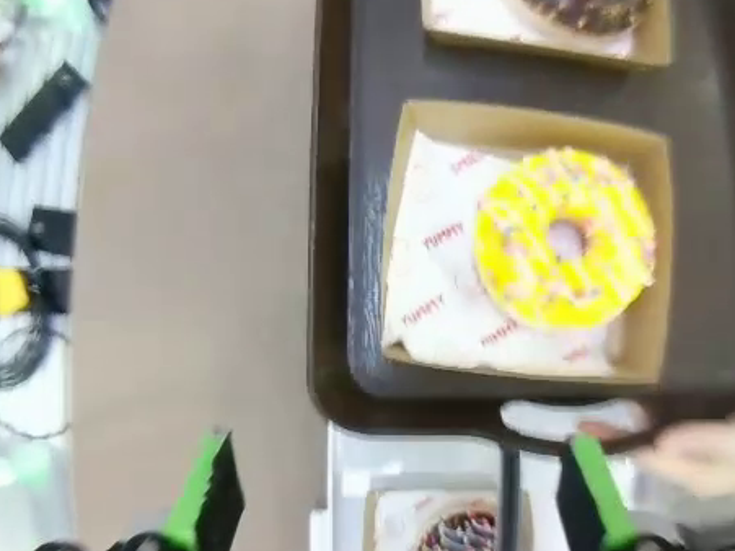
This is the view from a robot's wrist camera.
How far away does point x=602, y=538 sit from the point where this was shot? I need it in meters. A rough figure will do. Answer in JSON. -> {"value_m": 0.10}
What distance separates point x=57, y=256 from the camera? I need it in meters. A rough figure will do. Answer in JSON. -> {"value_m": 0.69}
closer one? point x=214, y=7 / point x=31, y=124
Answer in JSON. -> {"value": "point x=214, y=7"}
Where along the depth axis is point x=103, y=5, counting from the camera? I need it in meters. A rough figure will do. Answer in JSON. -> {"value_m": 0.72}
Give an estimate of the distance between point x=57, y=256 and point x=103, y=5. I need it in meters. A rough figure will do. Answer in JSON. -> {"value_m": 0.36}
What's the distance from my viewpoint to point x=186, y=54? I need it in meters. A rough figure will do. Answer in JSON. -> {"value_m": 0.57}
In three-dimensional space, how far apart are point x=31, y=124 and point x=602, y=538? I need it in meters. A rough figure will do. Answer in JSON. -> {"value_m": 0.84}
